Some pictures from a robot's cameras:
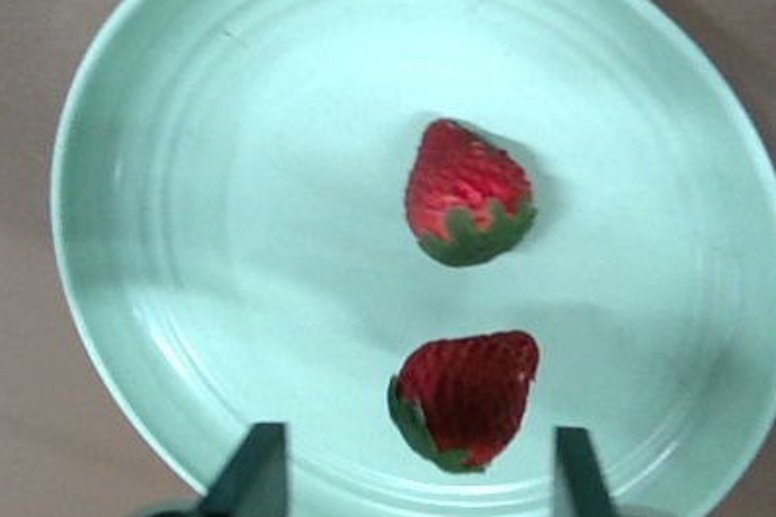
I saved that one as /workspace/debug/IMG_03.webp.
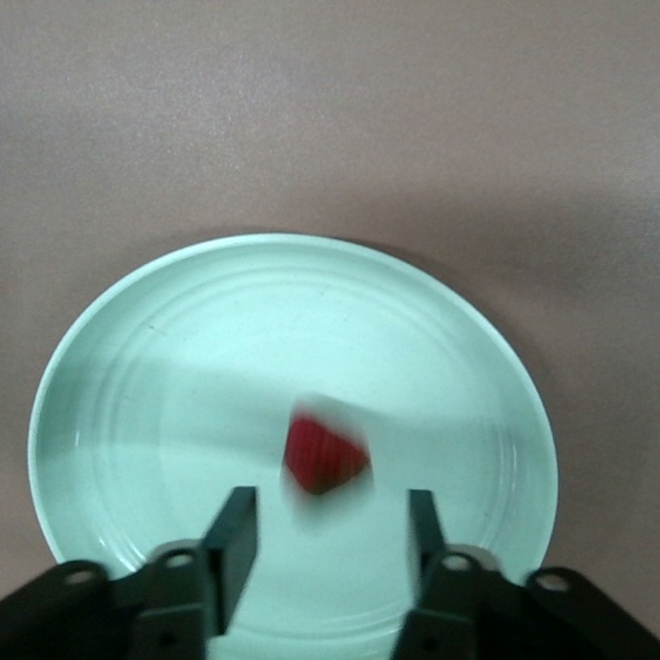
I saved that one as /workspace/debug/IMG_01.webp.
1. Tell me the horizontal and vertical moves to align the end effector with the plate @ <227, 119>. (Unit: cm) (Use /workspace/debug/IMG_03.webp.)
left: 5.6 cm and up: 8.2 cm
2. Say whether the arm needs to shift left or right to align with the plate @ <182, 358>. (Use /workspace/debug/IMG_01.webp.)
left
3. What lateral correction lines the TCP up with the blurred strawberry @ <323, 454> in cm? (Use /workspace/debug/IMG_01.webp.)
left: 0.5 cm
